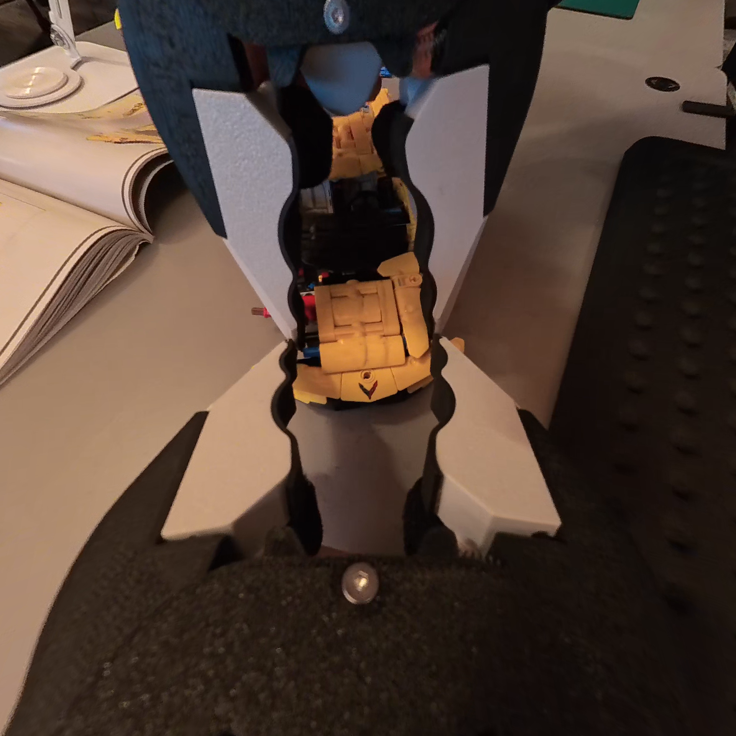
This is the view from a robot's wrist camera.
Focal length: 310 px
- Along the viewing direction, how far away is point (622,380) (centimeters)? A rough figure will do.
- around 16 cm
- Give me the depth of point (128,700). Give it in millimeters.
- around 39 mm
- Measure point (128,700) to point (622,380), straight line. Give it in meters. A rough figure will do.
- around 0.20 m
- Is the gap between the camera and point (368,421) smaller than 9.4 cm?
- no
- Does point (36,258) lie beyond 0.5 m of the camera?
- no
